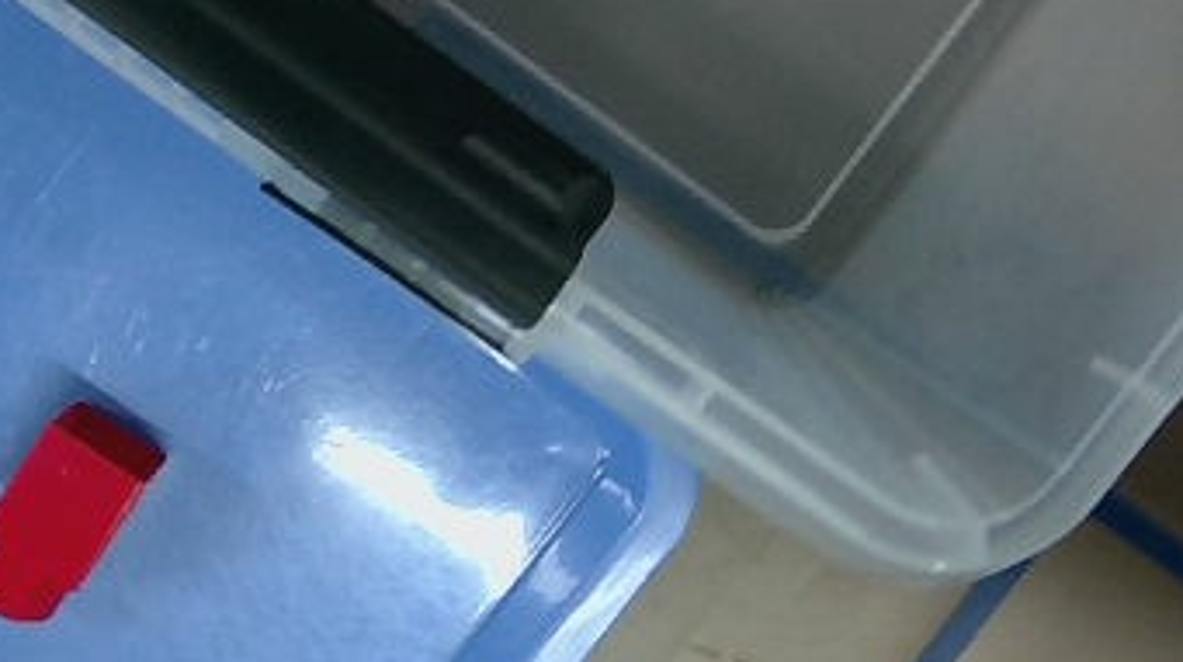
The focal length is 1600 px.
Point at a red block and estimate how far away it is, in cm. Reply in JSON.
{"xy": [81, 480], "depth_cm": 44.1}
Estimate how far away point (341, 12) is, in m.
0.285
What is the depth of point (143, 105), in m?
0.454
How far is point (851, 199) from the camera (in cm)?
45.6
